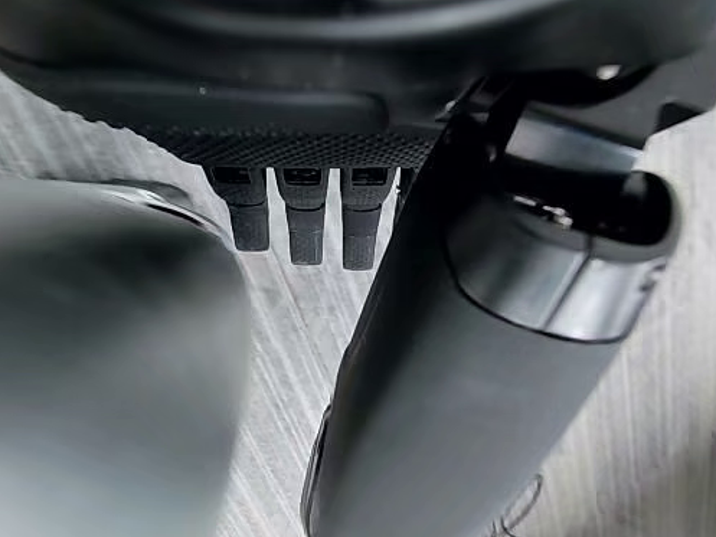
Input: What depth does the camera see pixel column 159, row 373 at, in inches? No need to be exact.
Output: ~5 in
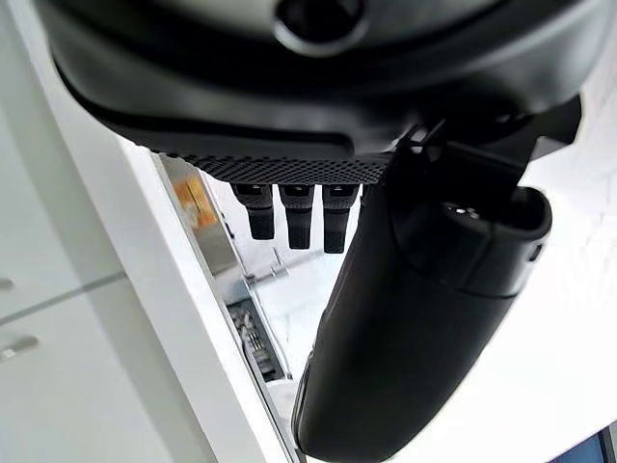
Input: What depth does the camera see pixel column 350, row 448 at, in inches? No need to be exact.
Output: ~4 in
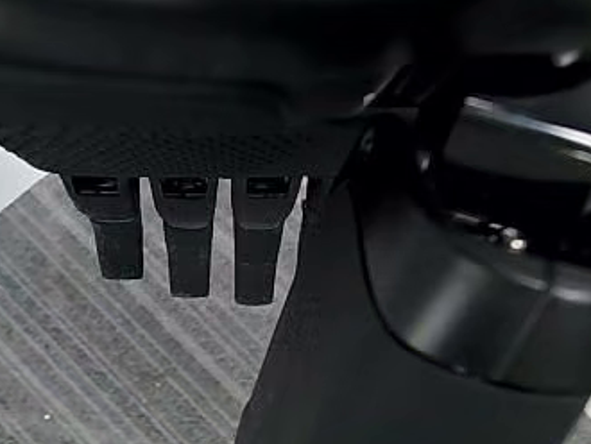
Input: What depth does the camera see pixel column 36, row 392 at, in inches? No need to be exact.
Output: ~21 in
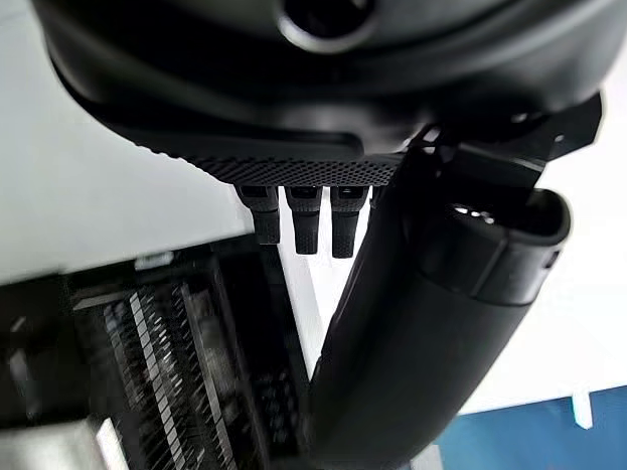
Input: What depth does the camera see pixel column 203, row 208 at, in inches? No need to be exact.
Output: ~19 in
